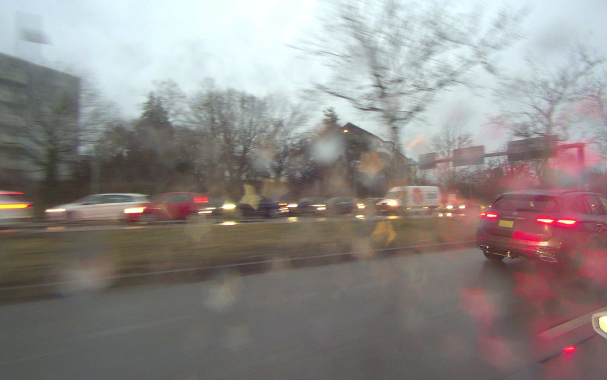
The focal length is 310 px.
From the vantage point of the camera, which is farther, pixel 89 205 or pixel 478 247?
pixel 89 205

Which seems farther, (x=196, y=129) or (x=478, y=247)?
(x=196, y=129)

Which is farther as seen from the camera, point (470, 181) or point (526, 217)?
point (470, 181)

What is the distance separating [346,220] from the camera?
14.7 meters

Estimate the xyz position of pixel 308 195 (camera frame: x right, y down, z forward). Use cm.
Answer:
(28, 43, 4140)

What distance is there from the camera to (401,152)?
582 inches

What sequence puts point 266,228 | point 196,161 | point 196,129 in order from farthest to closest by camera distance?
point 196,161 → point 196,129 → point 266,228

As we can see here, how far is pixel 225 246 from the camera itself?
746 centimetres

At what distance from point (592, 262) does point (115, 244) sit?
11.0 meters

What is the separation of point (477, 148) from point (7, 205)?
1540 inches

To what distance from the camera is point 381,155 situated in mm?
70300

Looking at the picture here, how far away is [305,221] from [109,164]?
2842 centimetres

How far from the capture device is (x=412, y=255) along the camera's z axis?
25.1 ft

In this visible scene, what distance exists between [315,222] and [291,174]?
94.7ft

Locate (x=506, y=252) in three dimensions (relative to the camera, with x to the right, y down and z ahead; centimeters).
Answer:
(354, 102, 549)

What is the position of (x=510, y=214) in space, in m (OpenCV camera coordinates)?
(3.67, 0.38, 5.58)

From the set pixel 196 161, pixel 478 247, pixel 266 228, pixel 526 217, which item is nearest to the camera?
pixel 526 217

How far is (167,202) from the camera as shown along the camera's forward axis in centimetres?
1555

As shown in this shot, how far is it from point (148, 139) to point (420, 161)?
109ft

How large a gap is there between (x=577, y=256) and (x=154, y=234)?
10494mm

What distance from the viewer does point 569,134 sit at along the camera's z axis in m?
20.5

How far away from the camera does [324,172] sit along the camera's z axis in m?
48.5

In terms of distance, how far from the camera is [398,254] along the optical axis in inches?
300
